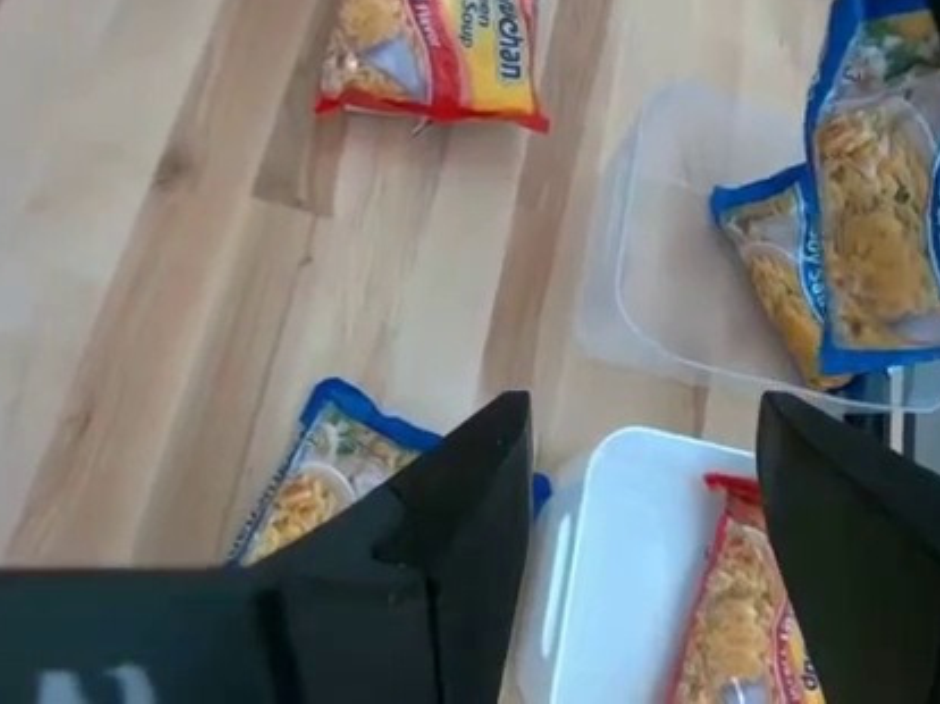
Tell me the distance from the camera to the red packet at (739,602). Answer in a sentence.
In this image, the depth of the red packet at (739,602) is roughly 35.7 cm.
Tell me the distance from the camera to the white bin at (616,566). Answer in a sentence.
In this image, the depth of the white bin at (616,566) is roughly 37.8 cm.
left/right distance from the fingertips to the red packet at (739,602)
Answer in a sentence.
Laterally, the red packet at (739,602) lies away from the gripper tips by 6.8 cm to the right.
